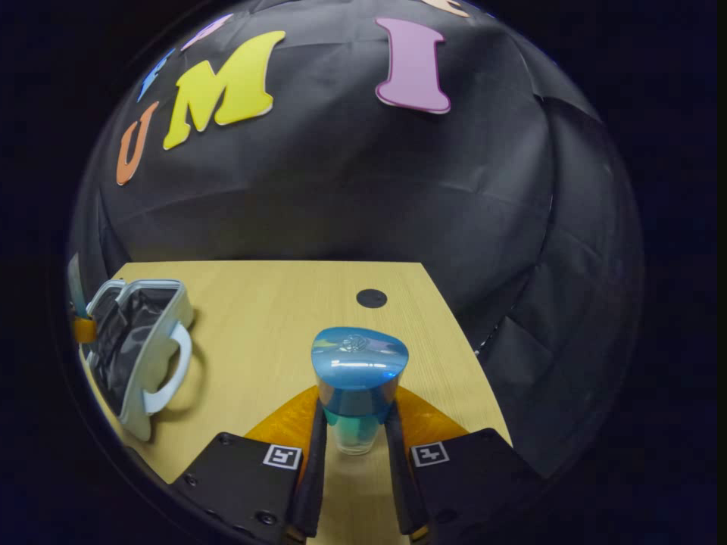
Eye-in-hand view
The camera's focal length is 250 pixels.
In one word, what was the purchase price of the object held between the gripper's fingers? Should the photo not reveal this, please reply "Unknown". Unknown
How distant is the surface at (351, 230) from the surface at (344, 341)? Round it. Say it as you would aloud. Fifty-four centimetres
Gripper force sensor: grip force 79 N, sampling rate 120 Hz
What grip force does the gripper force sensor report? The sensor reports a grip force of 79 N.
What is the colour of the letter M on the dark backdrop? Yellow
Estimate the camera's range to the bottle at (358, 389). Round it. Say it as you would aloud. Eight centimetres
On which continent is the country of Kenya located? Africa
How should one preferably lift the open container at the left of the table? By its curved handle
